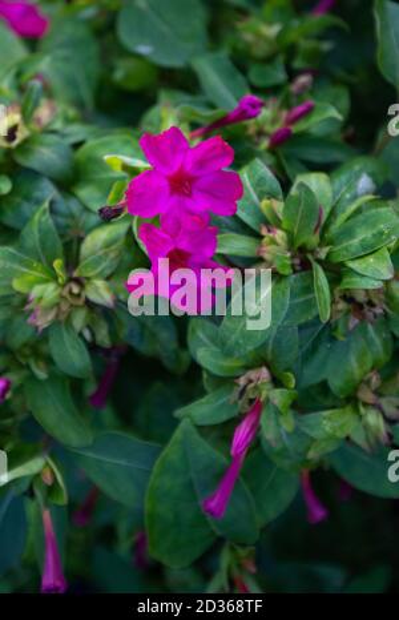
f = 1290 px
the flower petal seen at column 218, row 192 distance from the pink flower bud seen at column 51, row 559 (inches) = 5
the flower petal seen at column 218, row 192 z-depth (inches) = 14
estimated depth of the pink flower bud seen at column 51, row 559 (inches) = 16
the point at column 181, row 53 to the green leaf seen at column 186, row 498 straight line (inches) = 7
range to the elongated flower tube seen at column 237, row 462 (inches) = 15
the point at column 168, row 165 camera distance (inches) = 14
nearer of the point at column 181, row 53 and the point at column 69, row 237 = point at column 69, row 237
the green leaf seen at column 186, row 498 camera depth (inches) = 16
